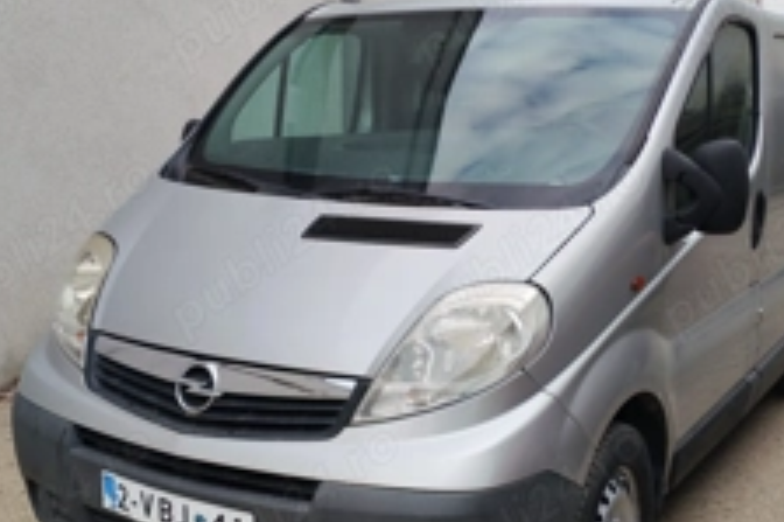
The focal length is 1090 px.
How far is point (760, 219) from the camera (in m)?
3.989
